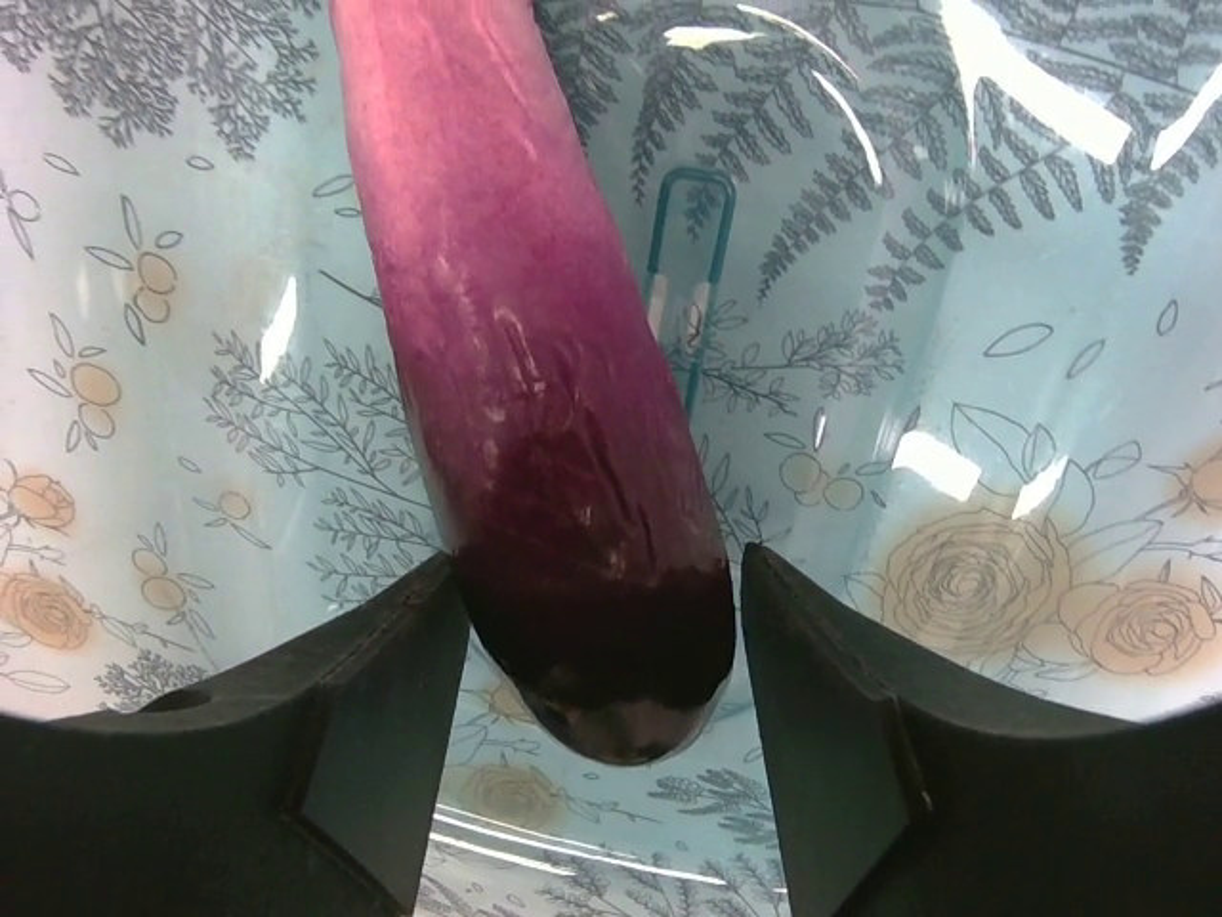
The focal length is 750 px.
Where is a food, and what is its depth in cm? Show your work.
Location: (548, 428)
Opposite edges: (407, 407), (649, 330)
Apparent size = √((649 - 407)² + (407 - 330)²) = 254 px
Physical size ≈ 3.9 cm
Depth = focal length · physical size / apparent size = 750 · 3.9 / 254 = 11.5 cm
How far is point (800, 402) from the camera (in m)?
0.16
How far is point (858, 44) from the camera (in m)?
0.13
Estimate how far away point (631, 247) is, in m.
0.15
